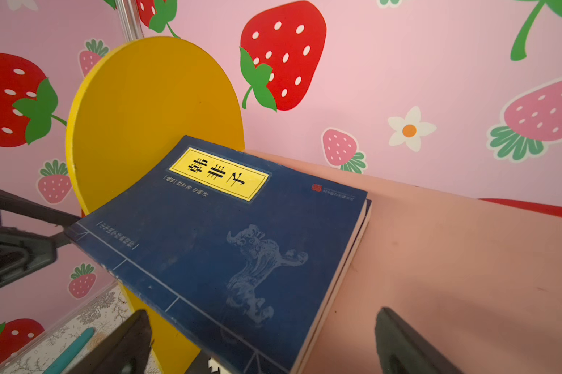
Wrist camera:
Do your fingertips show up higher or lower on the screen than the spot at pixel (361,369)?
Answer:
higher
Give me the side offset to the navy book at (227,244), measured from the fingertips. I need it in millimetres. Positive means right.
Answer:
-21
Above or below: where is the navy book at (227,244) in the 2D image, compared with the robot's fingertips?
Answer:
above
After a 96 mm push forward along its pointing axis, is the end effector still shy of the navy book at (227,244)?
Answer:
nope
